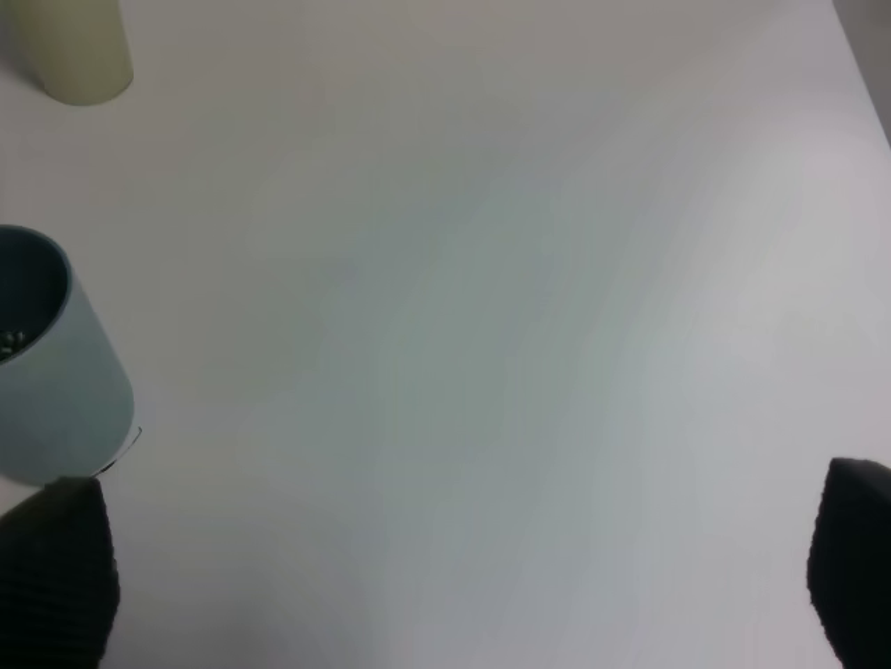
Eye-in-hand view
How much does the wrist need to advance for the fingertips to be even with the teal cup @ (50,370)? 13.1 centimetres
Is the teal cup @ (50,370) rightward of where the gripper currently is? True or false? false
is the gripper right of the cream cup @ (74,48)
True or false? true
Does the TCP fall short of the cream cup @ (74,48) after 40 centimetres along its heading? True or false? false
